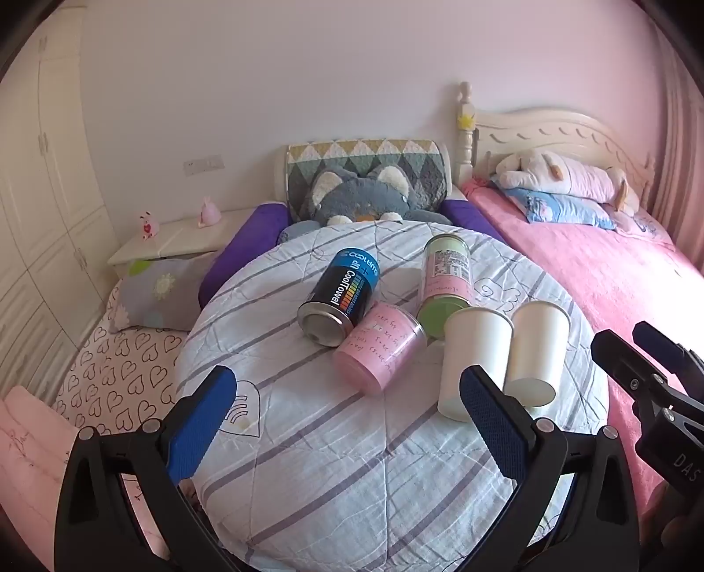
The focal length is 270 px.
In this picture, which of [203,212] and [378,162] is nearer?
[378,162]

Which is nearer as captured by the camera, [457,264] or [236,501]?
[236,501]

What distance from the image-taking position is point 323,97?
0.999 m

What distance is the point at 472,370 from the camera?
100 mm

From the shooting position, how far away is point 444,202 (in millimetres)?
1005

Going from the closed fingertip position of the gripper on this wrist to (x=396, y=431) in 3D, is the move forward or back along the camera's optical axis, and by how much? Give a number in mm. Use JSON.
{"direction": "forward", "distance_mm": 80}

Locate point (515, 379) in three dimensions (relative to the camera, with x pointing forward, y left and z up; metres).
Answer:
(0.193, -0.148, -0.079)

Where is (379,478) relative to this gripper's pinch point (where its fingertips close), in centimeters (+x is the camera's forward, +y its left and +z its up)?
(4.7, -2.8, -11.6)

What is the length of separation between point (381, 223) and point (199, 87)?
4.083 feet

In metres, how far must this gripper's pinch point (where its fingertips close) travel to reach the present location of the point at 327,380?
0.141

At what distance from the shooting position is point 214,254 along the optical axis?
3.233 ft

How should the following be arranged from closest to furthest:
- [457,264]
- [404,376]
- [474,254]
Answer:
1. [404,376]
2. [457,264]
3. [474,254]

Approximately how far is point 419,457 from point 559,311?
0.195m

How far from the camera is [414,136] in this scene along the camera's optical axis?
1.093 meters

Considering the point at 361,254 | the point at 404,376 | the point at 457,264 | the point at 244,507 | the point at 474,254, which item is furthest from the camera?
the point at 474,254

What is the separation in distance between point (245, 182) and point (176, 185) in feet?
1.468

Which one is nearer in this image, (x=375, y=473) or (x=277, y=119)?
(x=375, y=473)

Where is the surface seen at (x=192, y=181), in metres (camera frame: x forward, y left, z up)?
(1.235, 0.845, 0.593)

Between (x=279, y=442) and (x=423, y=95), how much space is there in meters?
1.332

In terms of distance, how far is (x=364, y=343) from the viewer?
0.227 m

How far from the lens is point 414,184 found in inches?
40.26

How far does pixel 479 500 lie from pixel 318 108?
4.417 feet

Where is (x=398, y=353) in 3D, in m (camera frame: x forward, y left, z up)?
(0.231, -0.046, -0.056)

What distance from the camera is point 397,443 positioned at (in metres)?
0.201

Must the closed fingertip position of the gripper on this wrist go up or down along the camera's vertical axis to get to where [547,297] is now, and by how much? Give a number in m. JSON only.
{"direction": "up", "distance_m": 0.023}

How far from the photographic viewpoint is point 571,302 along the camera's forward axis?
1.022 feet

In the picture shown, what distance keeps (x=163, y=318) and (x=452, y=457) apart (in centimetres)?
108.9
